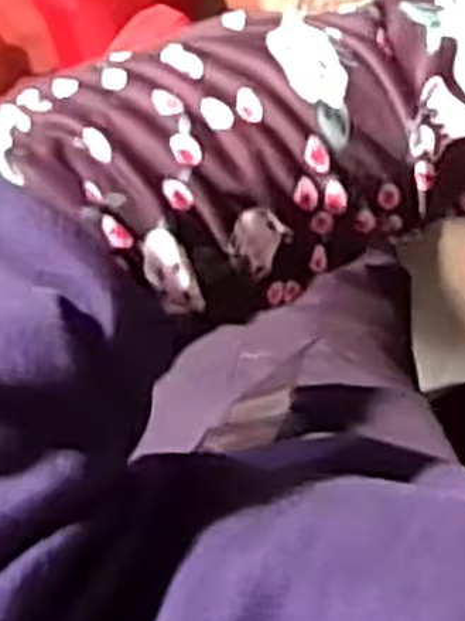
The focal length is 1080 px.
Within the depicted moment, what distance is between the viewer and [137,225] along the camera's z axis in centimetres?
28.5

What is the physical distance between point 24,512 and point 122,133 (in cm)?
10.0

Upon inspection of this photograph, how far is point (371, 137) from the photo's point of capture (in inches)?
11.22

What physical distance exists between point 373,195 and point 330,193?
1.4 cm

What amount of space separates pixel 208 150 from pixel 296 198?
27 millimetres

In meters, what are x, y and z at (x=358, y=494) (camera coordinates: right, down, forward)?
(0.034, 0.048, 0.293)

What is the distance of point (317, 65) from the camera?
0.944 ft

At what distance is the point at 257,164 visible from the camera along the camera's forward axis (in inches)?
11.13

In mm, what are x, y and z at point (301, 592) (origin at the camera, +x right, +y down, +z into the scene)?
(15, 60, 244)

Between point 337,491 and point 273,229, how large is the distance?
7.1 cm

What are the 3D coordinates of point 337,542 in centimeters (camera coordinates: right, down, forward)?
(2.5, 5.4, 26.1)

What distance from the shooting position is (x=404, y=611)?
243 mm

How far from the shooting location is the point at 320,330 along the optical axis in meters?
0.656

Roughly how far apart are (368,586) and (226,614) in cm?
3.5

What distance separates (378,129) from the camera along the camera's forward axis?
28.5 centimetres

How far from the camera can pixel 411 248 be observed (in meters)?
1.290

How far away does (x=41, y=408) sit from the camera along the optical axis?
0.816ft

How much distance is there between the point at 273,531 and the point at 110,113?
0.113 meters
